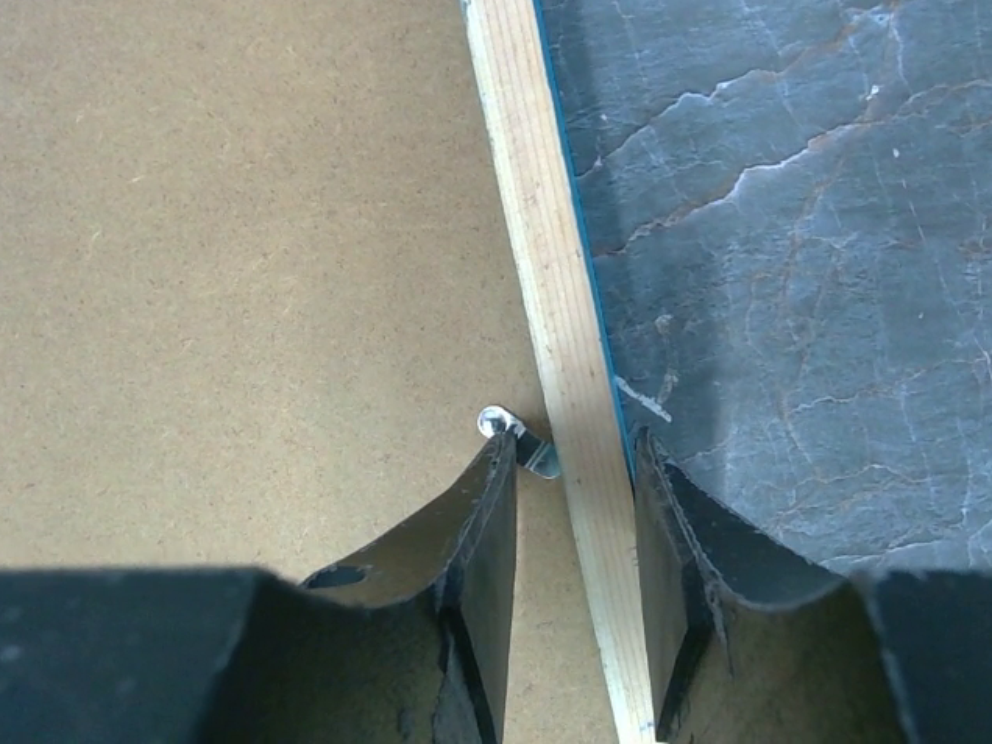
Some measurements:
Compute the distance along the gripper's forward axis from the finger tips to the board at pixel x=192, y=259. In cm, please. approx. 3.7 cm
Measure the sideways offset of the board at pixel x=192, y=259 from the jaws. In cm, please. 9.0 cm to the left
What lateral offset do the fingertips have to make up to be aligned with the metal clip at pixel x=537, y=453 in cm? 1.0 cm to the left
